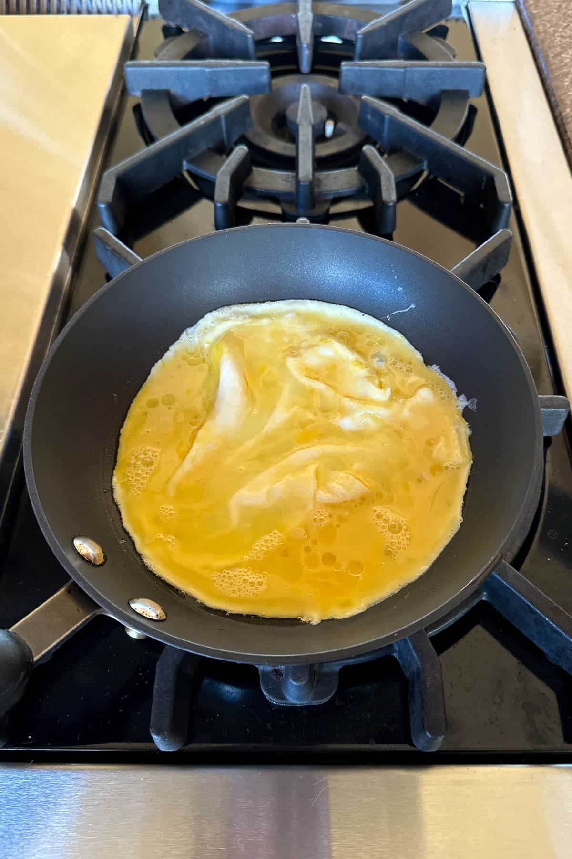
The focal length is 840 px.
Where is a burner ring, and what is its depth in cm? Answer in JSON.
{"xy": [290, 96], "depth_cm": 59.9}
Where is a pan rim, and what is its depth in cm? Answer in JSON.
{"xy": [280, 657], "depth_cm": 33.9}
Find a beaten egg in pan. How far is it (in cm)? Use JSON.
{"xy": [291, 462], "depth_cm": 46.0}
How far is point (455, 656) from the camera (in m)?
0.401
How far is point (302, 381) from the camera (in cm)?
49.6
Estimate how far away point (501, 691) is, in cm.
39.2
